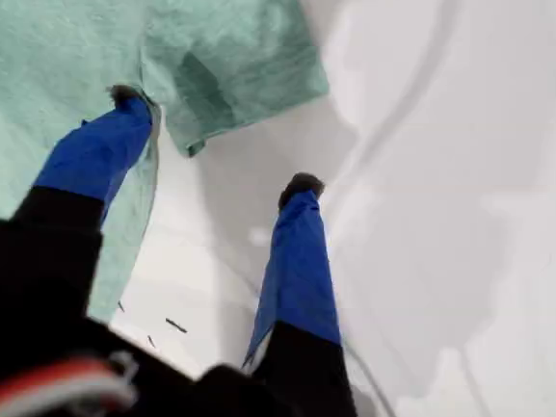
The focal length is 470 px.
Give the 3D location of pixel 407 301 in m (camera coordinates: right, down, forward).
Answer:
(0.073, 0.053, 0.267)

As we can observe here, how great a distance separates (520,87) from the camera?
214 mm

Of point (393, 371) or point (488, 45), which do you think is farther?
point (393, 371)

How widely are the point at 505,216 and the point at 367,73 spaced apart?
0.10 m

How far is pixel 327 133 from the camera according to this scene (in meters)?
0.24

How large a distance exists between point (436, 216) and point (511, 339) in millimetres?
83

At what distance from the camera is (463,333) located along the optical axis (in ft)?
0.87

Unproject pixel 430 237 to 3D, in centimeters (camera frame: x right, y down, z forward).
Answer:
(8.1, 1.5, 25.0)

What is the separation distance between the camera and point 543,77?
21.0cm

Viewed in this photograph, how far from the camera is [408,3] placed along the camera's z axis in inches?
8.45

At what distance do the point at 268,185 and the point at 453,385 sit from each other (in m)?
0.16

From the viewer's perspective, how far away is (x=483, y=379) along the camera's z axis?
0.27m

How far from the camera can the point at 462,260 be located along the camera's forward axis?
0.25 metres

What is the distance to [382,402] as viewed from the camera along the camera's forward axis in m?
0.29

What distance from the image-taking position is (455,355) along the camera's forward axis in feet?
0.89

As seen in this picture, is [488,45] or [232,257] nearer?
[488,45]

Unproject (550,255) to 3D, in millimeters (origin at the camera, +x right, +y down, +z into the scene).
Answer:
(137, 24, 238)

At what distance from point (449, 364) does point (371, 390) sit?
0.05 meters

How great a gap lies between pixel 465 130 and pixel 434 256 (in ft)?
0.23
